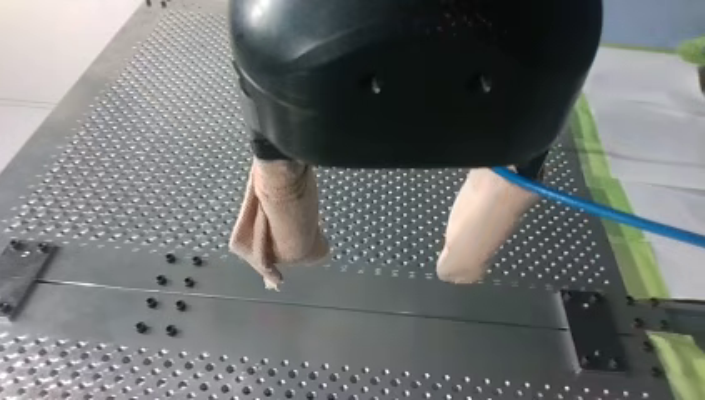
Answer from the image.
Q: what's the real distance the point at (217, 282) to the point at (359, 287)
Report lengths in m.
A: I get 0.157 meters.
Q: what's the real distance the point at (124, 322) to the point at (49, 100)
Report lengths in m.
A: I get 1.629 meters.
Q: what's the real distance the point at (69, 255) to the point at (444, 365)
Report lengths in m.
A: I get 0.428 meters.
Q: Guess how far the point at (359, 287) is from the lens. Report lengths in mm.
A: Roughly 567 millimeters.
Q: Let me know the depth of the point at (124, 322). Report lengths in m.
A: Somewhere near 0.516 meters.
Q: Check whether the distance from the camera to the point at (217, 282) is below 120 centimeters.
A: yes
